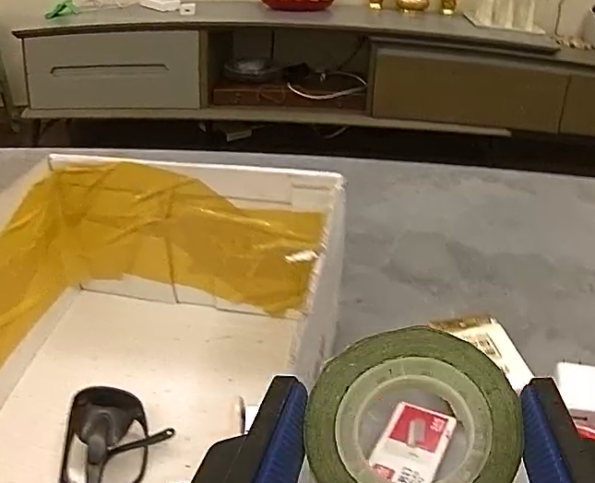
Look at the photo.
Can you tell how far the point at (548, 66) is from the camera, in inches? approximately 58.0 in
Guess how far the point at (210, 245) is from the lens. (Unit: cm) approximately 40.4 cm
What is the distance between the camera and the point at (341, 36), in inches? approximately 72.4 in
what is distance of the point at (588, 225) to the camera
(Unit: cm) approximately 55.0 cm
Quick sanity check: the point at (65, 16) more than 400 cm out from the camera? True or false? false
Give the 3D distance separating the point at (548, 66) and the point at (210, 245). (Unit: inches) approximately 55.9 in
